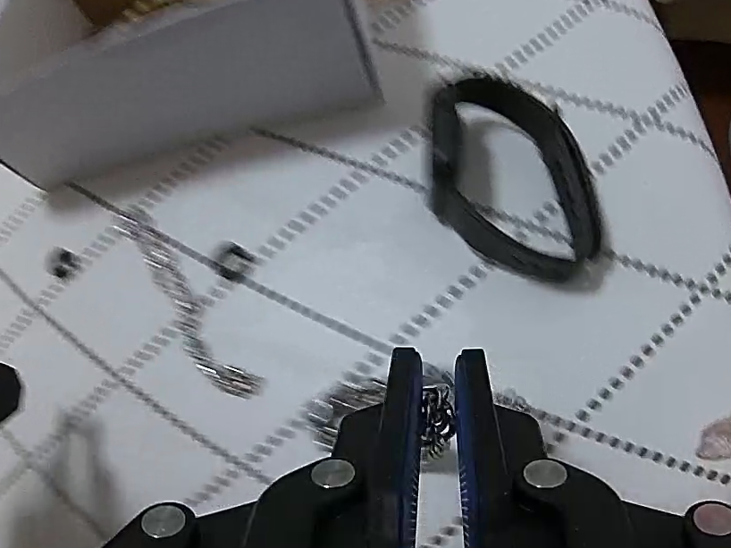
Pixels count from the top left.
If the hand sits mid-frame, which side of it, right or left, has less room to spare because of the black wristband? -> Right
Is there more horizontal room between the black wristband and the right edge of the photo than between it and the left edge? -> No
